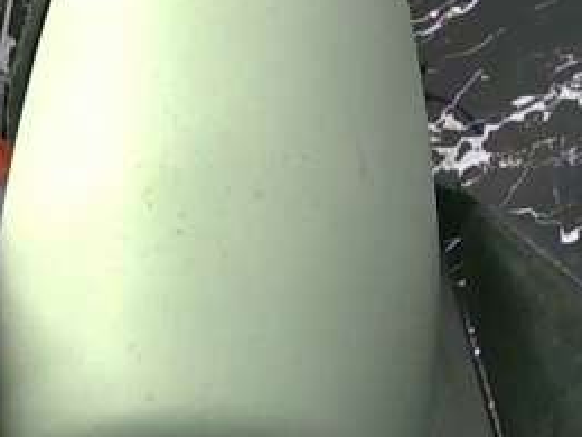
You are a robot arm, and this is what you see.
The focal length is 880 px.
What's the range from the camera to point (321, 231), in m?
It's about 0.108 m away.
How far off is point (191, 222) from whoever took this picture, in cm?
Around 10.5 cm.
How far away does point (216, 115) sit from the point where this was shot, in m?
I'd say 0.113 m.
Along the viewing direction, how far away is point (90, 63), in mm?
I'd estimate 123 mm.
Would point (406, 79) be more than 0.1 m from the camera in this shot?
yes
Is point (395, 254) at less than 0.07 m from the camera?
no
